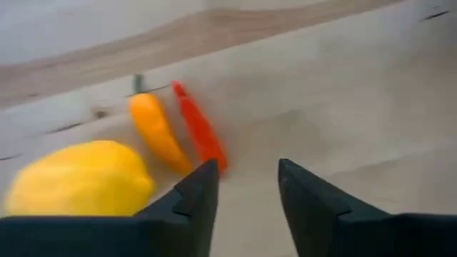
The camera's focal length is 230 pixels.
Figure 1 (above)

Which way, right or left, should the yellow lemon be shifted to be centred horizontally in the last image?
right

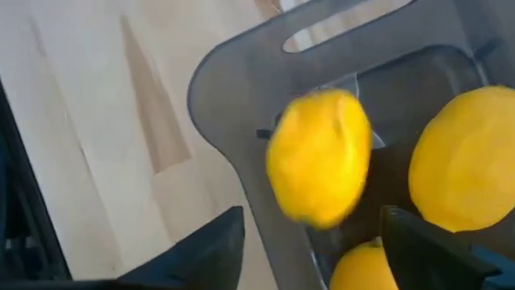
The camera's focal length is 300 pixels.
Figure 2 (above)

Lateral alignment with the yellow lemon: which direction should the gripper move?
right

